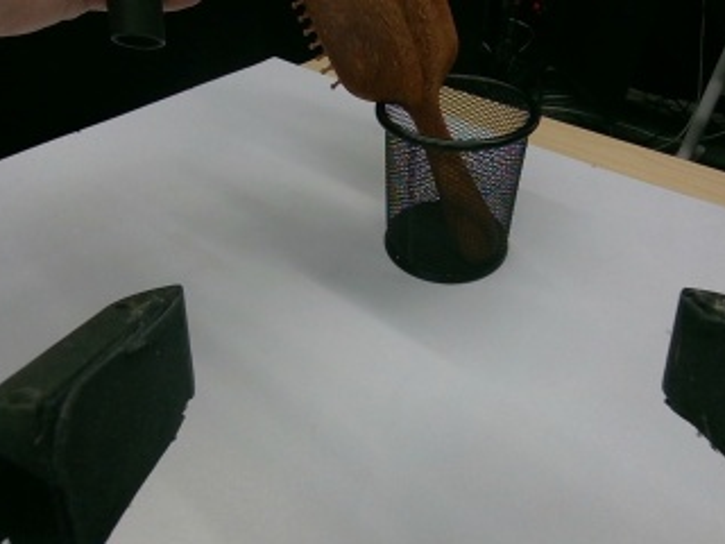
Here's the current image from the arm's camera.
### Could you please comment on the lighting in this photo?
The lighting is rather dim, with soft shadows on the white surface and a very dark background.

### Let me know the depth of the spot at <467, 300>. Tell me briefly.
Roughly 0.295 meters.

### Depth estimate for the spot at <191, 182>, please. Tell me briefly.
About 0.403 meters.

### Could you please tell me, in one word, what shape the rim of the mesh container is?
Round

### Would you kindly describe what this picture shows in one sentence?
A brown hairbrush stands handle-down in a black mesh holder on a white surface, with dark gripper fingers at both sides and part of a hand near a dark tube at the top left.

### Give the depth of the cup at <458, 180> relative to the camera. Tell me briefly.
About 0.257 meters from the camera.

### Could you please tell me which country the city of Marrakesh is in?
Marrakesh is in Morocco.

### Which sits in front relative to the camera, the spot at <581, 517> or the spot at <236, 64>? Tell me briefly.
Going with the spot at <581, 517>.

